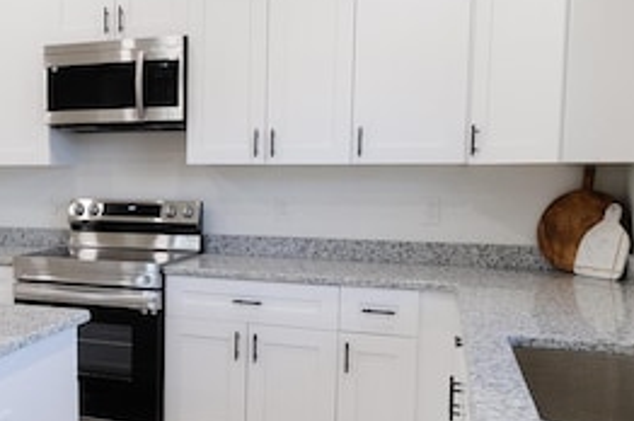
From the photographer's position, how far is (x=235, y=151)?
134 inches

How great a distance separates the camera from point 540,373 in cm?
195

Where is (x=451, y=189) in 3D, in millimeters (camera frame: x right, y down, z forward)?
(583, -88, 3567)

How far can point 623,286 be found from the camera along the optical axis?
9.88ft

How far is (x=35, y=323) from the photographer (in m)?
1.80

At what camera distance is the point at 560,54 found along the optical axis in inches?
119

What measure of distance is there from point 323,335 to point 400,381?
0.35m

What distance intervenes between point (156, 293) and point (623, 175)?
2.06m

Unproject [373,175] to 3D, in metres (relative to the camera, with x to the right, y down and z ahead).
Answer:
(0.24, -0.16, 3.61)

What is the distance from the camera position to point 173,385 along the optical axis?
10.4ft

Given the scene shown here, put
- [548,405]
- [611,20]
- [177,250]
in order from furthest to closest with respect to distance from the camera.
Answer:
[177,250] > [611,20] > [548,405]

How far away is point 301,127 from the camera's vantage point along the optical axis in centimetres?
334

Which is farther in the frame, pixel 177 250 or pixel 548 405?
pixel 177 250

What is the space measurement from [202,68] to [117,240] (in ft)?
3.33

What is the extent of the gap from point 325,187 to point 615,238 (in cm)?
123

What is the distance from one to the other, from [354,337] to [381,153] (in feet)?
2.70

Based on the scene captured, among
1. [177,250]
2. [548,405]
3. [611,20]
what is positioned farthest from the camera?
[177,250]

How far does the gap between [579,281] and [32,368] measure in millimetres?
2216

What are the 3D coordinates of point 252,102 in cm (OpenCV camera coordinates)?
(-32, -50, 336)

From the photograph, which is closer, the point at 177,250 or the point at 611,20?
the point at 611,20

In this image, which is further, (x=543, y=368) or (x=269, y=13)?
(x=269, y=13)

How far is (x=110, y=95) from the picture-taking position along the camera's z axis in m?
3.35

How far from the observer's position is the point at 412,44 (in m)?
3.24
